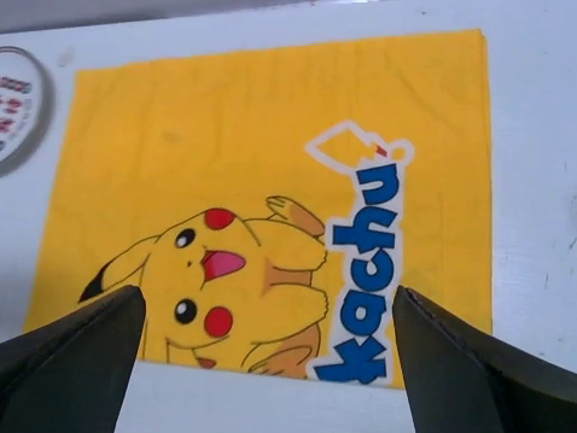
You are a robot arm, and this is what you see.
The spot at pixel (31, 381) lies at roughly 3.3 in from the camera.
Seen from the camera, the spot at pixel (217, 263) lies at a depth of 21.4 in.
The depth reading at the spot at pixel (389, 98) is 21.3 in.
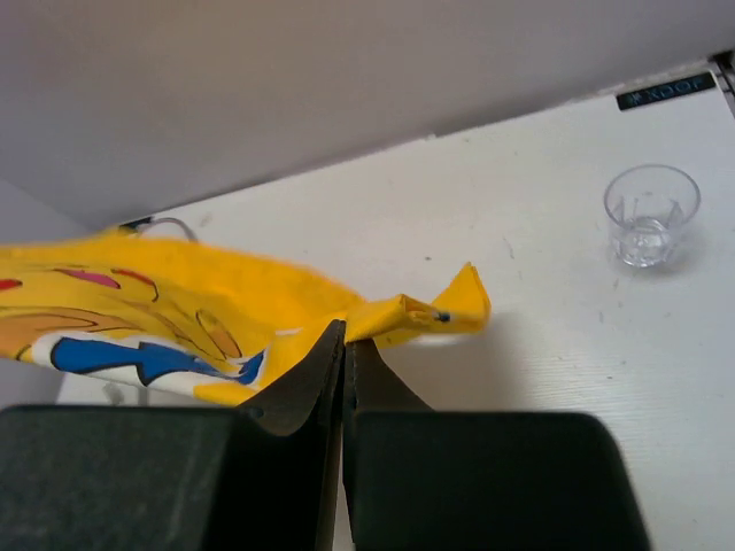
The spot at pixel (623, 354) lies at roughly 18.7 in from the camera.
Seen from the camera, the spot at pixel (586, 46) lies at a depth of 23.2 in.
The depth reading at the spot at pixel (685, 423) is 16.9 in.
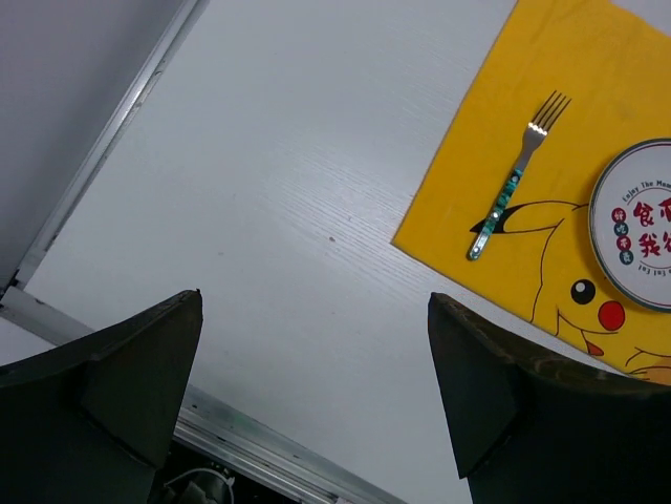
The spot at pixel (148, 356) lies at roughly 4.2 in from the camera.
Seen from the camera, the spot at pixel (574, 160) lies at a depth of 18.7 in.
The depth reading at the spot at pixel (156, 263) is 17.1 in.
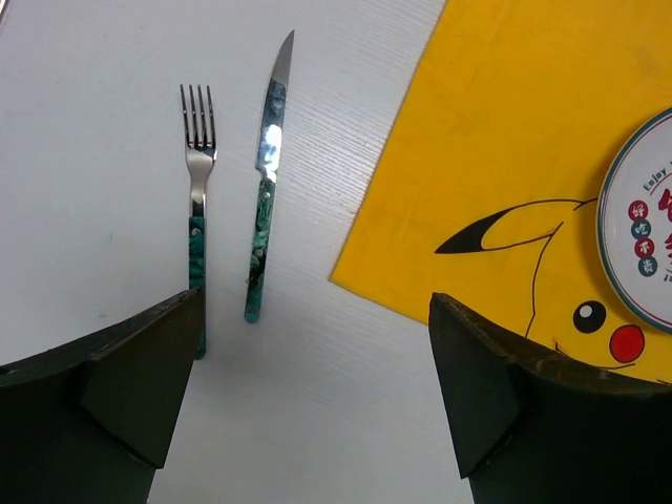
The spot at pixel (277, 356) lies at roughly 13.5 in from the camera.
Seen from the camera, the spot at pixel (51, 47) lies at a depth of 12.4 in.
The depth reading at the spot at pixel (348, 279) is 13.4 in.
